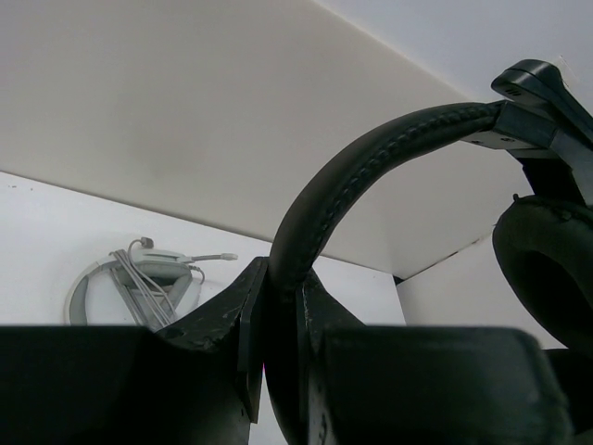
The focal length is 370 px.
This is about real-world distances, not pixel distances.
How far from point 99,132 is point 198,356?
0.600 metres

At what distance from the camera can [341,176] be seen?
108mm

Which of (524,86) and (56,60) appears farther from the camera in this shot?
(56,60)

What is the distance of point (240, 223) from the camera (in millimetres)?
812

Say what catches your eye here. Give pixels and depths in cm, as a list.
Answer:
- earcup (547, 260): 15.3 cm
- headband (371, 177): 11.0 cm

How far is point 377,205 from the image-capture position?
0.796 meters

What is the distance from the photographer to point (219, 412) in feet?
0.213

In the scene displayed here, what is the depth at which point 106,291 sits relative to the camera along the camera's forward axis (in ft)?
1.980

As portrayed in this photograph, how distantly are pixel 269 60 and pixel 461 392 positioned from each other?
504mm

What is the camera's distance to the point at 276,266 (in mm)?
112

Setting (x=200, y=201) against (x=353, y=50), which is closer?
(x=353, y=50)

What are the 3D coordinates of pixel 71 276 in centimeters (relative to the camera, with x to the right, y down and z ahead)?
(-36.3, 8.2, 58.2)

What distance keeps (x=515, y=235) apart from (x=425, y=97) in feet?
1.517

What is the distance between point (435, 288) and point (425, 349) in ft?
3.626

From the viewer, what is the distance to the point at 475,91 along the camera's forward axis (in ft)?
1.909

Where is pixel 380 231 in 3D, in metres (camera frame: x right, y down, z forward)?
(0.206, 0.013, 0.897)

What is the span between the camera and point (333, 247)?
37.11 inches

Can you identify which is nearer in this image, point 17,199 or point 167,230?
point 17,199
